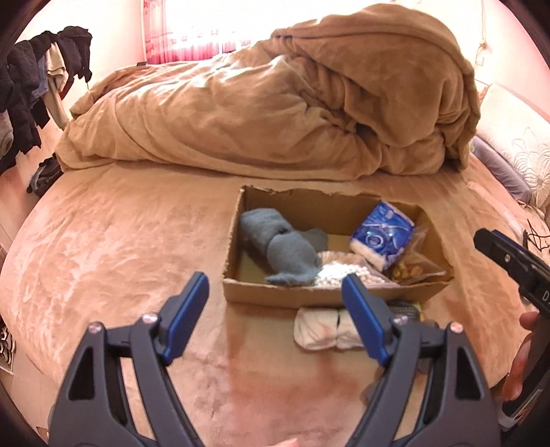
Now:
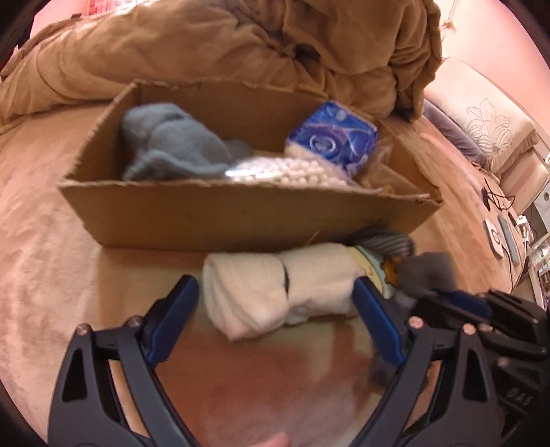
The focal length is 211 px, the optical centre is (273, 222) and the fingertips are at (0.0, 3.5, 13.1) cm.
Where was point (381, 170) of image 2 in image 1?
[413, 255]
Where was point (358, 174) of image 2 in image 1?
[395, 261]
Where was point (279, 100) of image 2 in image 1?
[347, 202]
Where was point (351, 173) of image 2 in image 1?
[391, 261]
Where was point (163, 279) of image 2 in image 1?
[271, 325]
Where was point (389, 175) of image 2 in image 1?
[418, 258]
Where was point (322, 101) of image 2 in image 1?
[377, 199]
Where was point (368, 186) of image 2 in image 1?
[403, 267]
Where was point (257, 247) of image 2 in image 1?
[327, 306]
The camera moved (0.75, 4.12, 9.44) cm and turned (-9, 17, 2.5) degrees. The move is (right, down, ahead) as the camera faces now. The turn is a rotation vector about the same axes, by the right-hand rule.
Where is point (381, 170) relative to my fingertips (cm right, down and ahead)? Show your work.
In image 1: (413, 255)
Lens distortion: too large to triangulate
Estimated depth ≈ 15.4 cm
Right of the camera ≈ 8.9 cm
Down from the camera ≈ -4.3 cm
From the fingertips = (right, down, depth) - fingertips = (8.9, -4.3, 15.4) - (0.0, 3.5, 13.1) = (8.9, -7.8, 2.3) cm
Would closing now pinch that exact spot? no
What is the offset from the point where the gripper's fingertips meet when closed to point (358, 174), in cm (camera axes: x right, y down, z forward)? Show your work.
In image 1: (395, 261)
Lens distortion: too large to triangulate
Estimated depth ≈ 16.0 cm
Right of the camera ≈ 6.9 cm
Down from the camera ≈ -3.9 cm
From the fingertips = (right, down, depth) - fingertips = (6.9, -3.9, 16.0) - (0.0, 3.5, 13.1) = (6.9, -7.4, 2.9) cm
Would closing now pinch that exact spot? no
